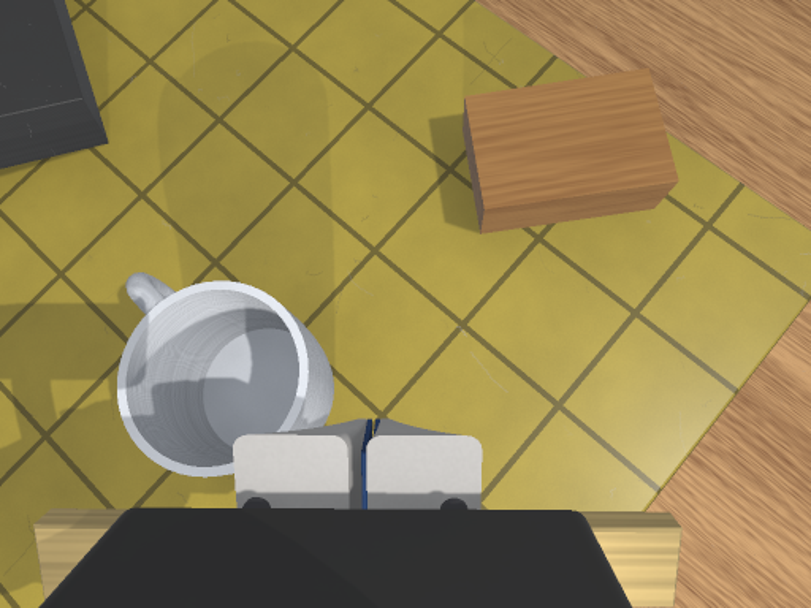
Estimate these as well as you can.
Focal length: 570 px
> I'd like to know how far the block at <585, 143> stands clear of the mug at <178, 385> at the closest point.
~9.4 cm.
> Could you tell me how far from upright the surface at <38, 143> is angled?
~0°.
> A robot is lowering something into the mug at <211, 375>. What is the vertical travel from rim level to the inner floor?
~6.3 cm.
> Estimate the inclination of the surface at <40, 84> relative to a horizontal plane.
~13°.
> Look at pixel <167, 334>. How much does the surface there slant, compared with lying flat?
~89°.
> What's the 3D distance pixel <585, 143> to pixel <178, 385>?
~21.2 cm.
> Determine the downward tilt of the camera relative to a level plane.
~76°.
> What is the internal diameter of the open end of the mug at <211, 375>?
~6.5 cm.
